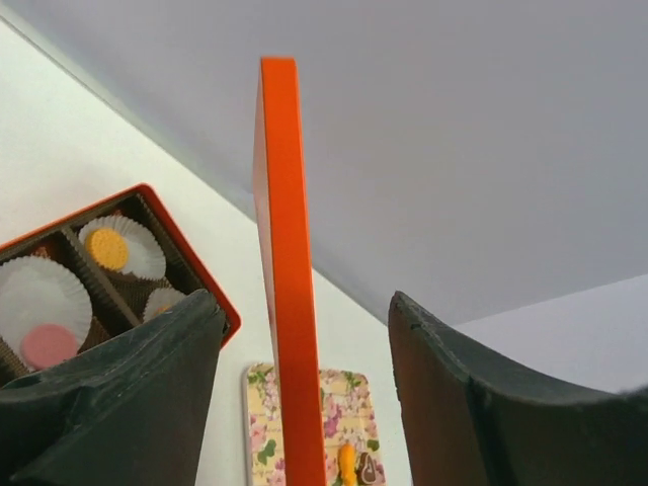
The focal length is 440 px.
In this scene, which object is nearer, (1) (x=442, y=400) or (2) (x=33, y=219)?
(1) (x=442, y=400)

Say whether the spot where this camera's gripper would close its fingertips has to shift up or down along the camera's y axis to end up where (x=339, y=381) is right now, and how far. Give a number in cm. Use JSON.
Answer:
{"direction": "down", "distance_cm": 21.0}

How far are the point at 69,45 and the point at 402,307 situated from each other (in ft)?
1.931

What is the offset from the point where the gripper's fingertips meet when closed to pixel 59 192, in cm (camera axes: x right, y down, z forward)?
(-27.0, -7.1, 30.3)

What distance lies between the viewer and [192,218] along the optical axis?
0.597 m

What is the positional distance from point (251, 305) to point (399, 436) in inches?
16.39

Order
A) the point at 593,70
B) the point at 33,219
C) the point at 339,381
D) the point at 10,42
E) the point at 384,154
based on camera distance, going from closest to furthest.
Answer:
1. the point at 33,219
2. the point at 10,42
3. the point at 593,70
4. the point at 384,154
5. the point at 339,381

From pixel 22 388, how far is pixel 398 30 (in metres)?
0.515

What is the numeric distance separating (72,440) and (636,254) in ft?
2.901

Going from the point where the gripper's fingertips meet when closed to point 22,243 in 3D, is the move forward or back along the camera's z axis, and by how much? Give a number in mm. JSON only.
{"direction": "forward", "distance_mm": 210}

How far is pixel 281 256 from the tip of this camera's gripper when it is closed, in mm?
28

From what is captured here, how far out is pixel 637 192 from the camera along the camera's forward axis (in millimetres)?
642

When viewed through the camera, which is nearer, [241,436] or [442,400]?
[442,400]

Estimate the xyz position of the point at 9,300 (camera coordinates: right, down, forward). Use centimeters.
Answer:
(-27.0, 4.9, 36.7)

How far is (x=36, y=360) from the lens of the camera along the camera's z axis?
0.362 m

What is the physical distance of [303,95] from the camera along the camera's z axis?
1.855 feet

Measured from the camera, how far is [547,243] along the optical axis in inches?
29.15

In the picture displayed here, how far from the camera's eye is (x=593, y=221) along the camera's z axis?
69.4cm

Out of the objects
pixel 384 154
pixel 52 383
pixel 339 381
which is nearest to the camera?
pixel 52 383

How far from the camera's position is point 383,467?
727mm

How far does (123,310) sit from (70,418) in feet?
1.280

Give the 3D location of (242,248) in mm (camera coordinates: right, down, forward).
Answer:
(-123, 8, 658)

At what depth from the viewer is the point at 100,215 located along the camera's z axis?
1.490ft

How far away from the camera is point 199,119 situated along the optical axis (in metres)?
0.611

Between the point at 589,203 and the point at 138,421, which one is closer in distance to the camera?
the point at 138,421

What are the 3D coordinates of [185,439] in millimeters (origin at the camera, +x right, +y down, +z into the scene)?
(-36, 51, 112)

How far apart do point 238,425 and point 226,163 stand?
0.374m
